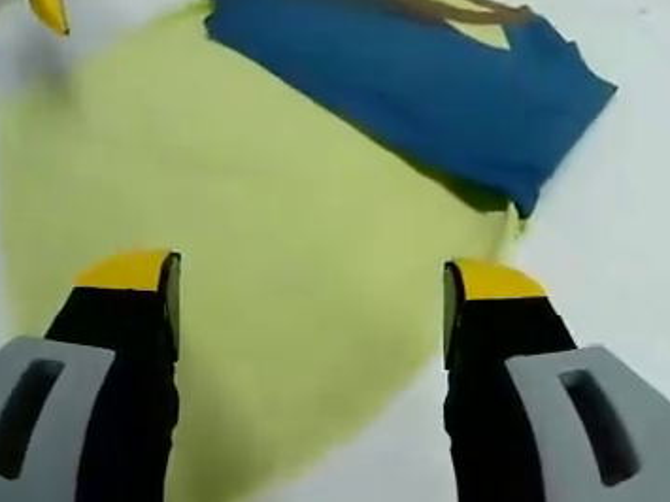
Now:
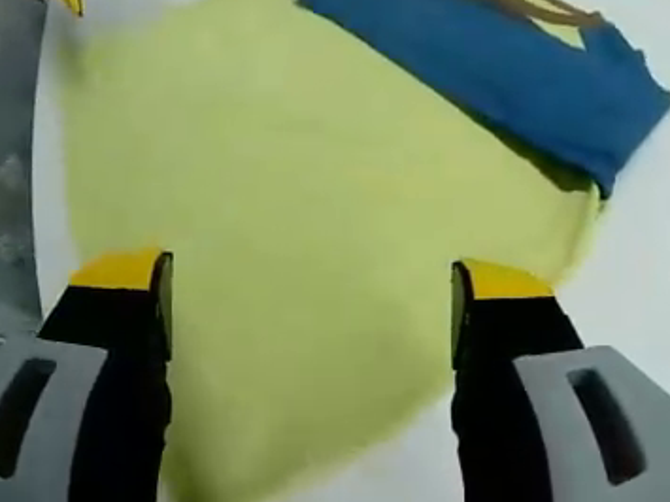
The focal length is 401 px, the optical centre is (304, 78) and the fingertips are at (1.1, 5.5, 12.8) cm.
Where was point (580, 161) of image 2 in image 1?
[495, 180]
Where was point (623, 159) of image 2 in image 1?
[551, 167]
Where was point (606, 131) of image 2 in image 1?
[531, 138]
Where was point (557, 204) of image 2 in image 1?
[472, 226]
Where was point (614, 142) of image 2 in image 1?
[539, 151]
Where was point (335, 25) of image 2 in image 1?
[241, 56]
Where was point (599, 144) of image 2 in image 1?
[520, 156]
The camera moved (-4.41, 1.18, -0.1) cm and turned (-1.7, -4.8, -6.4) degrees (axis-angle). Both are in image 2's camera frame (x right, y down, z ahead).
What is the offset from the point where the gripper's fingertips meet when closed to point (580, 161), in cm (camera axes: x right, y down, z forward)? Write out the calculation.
Match in image 1: (495, 180)
Lens distortion: too large to triangulate
Estimated depth ≈ 17.9 cm
Right of the camera ≈ 15.1 cm
Down from the camera ≈ 4.6 cm
Offset = (right, down, depth) - fingertips = (15.1, 4.6, 17.9) - (1.1, 5.5, 12.8) = (14.0, -0.9, 5.1) cm
If I closed now, would that point be between the fingertips? no
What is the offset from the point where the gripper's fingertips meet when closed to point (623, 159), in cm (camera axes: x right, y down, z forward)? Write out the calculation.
Match in image 1: (551, 167)
Lens distortion: too large to triangulate
Estimated depth ≈ 17.8 cm
Right of the camera ≈ 18.8 cm
Down from the camera ≈ 4.8 cm
Offset = (right, down, depth) - fingertips = (18.8, 4.8, 17.8) - (1.1, 5.5, 12.8) = (17.7, -0.7, 5.0) cm
If I closed now, would that point be between the fingertips? no
